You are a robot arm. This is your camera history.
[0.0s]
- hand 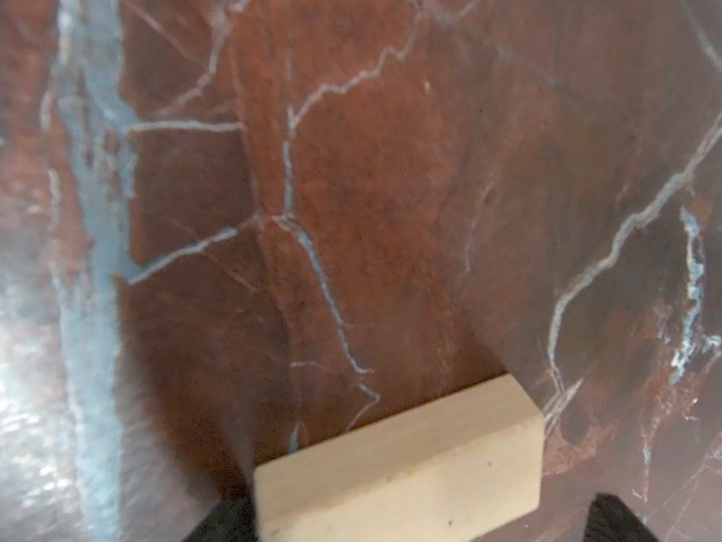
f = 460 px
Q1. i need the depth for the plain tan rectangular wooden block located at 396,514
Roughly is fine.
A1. 9 centimetres

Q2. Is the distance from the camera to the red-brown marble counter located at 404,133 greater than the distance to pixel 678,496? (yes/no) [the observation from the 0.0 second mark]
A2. no

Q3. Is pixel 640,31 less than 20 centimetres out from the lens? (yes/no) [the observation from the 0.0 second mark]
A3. yes

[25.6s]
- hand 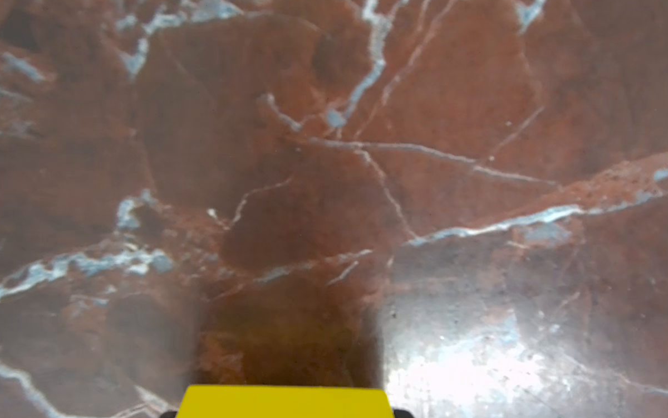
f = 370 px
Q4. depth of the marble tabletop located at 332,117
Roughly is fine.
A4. 9 centimetres

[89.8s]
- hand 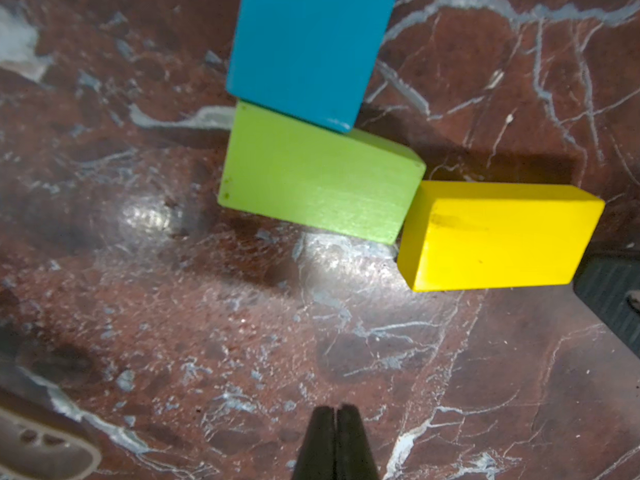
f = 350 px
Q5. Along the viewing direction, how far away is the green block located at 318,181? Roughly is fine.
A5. 9 centimetres

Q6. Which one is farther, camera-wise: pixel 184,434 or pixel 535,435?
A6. pixel 535,435

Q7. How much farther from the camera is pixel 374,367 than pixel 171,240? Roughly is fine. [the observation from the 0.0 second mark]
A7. 2 centimetres

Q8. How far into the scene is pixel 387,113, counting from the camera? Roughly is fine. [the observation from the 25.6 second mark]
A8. 9 centimetres

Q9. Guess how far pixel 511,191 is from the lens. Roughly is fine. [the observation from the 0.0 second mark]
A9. 9 centimetres

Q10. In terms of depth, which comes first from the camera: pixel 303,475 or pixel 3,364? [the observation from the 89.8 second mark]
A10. pixel 303,475

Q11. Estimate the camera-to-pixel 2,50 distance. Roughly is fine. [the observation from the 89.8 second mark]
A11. 8 centimetres

